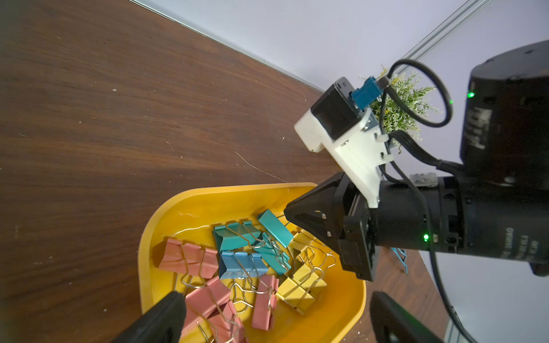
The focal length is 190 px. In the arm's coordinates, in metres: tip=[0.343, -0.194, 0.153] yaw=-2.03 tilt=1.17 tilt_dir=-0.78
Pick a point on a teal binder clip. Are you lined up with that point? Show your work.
Teal binder clip: pixel (235, 235)
Going straight down, the gripper lands at: (196, 309)
Gap right in the picture ≈ 0.026 m
Gap up in the picture ≈ 0.069 m
Picture right, in the arm's axes = (cos(yaw), sin(yaw)) = (cos(-2.03), sin(-2.03)) = (-0.443, -0.896)
Picture up, in the arm's axes = (-sin(yaw), cos(yaw)) = (0.896, -0.443)
Move = gap right × picture right + gap up × picture up = 0.026 × (-0.443, -0.896) + 0.069 × (0.896, -0.443) = (0.050, -0.054) m
New position = tip + move = (0.343, -0.194) + (0.050, -0.054) = (0.393, -0.248) m
Distance to move = √(0.050² + (-0.054)²) = 0.074 m
Lined up (within 0.02 m)? 0.074 ≥ 0.02, so no
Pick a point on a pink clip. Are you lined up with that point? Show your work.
Pink clip: pixel (172, 263)
Going straight down, the gripper lands at: (196, 309)
Gap right in the picture ≈ -0.030 m
Gap up in the picture ≈ 0.033 m
Picture right, in the arm's axes = (cos(yaw), sin(yaw)) = (cos(-2.03), sin(-2.03)) = (-0.443, -0.896)
Picture up, in the arm's axes = (-sin(yaw), cos(yaw)) = (0.896, -0.443)
Move = gap right × picture right + gap up × picture up = -0.030 × (-0.443, -0.896) + 0.033 × (0.896, -0.443) = (0.043, 0.012) m
New position = tip + move = (0.343, -0.194) + (0.043, 0.012) = (0.386, -0.182) m
Distance to move = √(0.043² + 0.012²) = 0.045 m
Lined up (within 0.02 m)? 0.045 ≥ 0.02, so no
